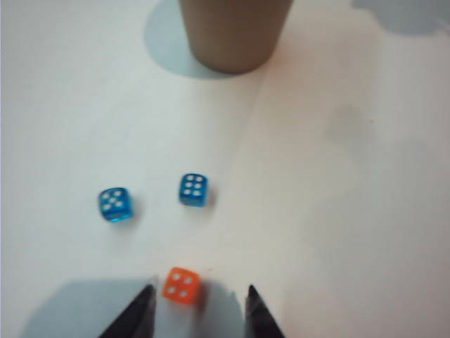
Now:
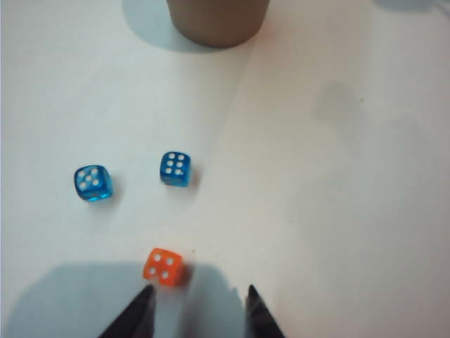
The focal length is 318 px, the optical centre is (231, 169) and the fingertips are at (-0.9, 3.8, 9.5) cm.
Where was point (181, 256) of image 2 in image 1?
[198, 274]
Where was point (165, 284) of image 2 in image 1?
[183, 302]
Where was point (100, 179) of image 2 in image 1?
[123, 200]
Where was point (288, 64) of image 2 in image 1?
[300, 88]
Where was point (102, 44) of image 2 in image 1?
[123, 72]
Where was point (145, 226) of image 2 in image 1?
[164, 245]
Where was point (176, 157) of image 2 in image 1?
[195, 178]
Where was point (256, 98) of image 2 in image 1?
[269, 122]
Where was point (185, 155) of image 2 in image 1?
[203, 176]
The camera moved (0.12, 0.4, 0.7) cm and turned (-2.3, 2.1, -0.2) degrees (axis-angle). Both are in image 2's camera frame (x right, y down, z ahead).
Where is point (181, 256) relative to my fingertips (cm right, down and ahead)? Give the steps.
In image 1: (198, 274)
Lens distortion: small
Corrected for the turn = (198, 274) rotated by (2.3, -2.1, 0.2) degrees = (186, 260)
Parallax in x = 186 - 181 = 5 px, too small to triangulate
Depth by eye ≈ 13.1 cm
Right of the camera = (x - centre x) × depth / focal length = (181 - 231) × 13.1 / 318 = -2.1 cm
Down from the camera = (y - centre y) × depth / focal length = (256 - 169) × 13.1 / 318 = 3.6 cm
Offset = (right, down, depth) - fingertips = (-2.1, 3.6, 13.1) - (-0.9, 3.8, 9.5) = (-1.2, -0.2, 3.6) cm
Would closing now pinch that exact spot? no
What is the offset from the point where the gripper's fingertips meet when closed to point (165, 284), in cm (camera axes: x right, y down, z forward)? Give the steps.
In image 1: (183, 302)
Lens distortion: small
Corrected for the turn = (183, 302) rotated by (2.3, -2.1, 0.2) degrees = (171, 288)
Parallax in x = 171 - 165 = 6 px, too small to triangulate
Depth by eye ≈ 11.6 cm
Right of the camera = (x - centre x) × depth / focal length = (165 - 231) × 11.6 / 318 = -2.4 cm
Down from the camera = (y - centre y) × depth / focal length = (284 - 169) × 11.6 / 318 = 4.2 cm
Offset = (right, down, depth) - fingertips = (-2.4, 4.2, 11.6) - (-0.9, 3.8, 9.5) = (-1.5, 0.4, 2.1) cm
Would closing now pinch that exact spot? no
